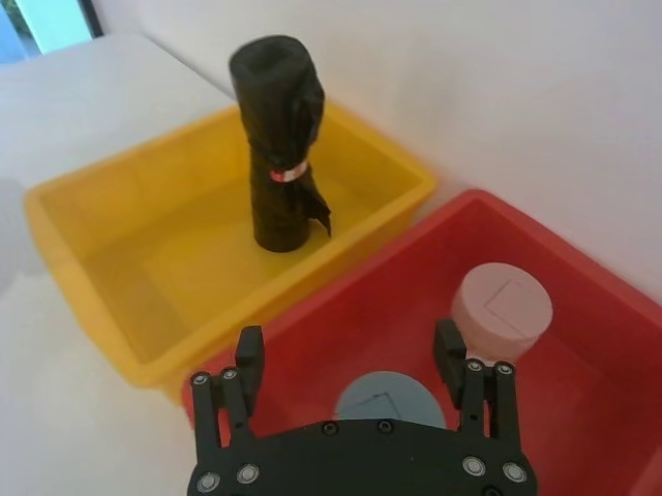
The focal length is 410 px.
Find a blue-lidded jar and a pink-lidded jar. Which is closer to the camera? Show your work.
Blue-lidded jar: at (392, 397), depth ≈ 18.4 cm
Pink-lidded jar: at (502, 311), depth ≈ 21.6 cm
Comparison: 18.4 < 21.6
Closer: blue-lidded jar
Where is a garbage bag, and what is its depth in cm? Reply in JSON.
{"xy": [280, 145], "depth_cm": 24.4}
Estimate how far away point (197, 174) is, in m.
0.351
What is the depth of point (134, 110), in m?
0.460
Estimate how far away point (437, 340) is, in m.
0.171
